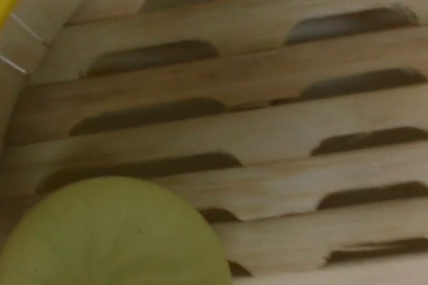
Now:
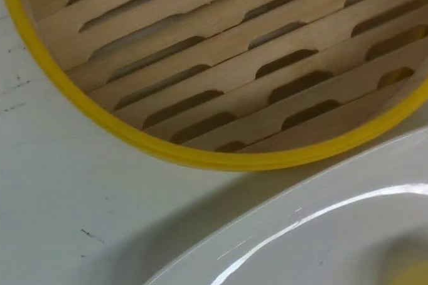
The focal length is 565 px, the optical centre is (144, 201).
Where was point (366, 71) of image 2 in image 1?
out of view
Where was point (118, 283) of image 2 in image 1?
out of view
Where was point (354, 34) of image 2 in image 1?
out of view
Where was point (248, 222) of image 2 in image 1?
out of view
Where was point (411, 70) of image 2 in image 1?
out of view
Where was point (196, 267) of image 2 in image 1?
out of view
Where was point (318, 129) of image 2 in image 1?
out of view
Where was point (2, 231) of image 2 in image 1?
out of view
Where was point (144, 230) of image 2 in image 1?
out of view
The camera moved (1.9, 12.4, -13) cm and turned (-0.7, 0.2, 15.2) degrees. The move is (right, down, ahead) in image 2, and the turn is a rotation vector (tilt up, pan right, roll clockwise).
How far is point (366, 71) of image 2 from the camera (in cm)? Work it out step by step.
Same point in image 1: out of view, so can't triangulate
Depth by eye ~ 27.4 cm
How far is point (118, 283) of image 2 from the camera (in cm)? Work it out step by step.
Same point in image 1: out of view, so can't triangulate
Depth by eye ~ 31.6 cm
